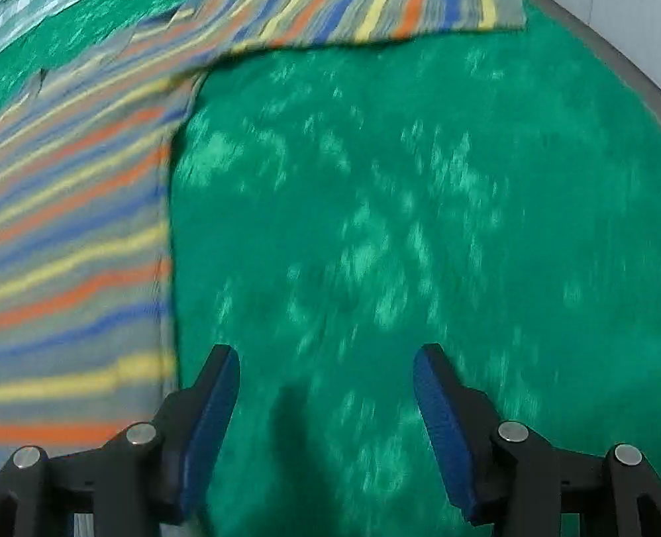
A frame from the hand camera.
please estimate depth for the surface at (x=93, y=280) 20.0 cm
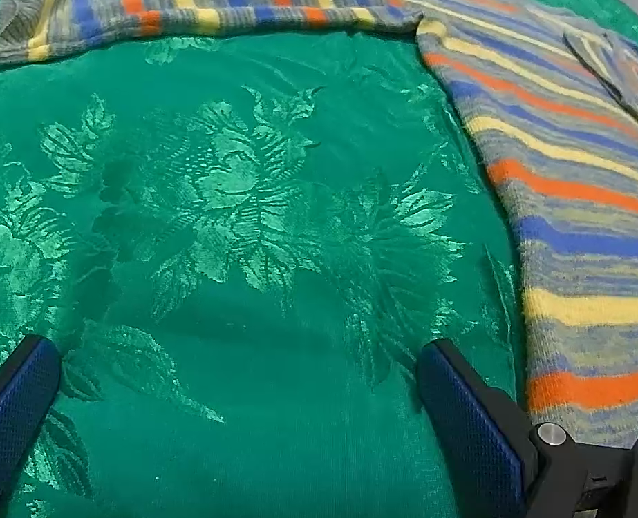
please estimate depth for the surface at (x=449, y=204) 13.6 cm
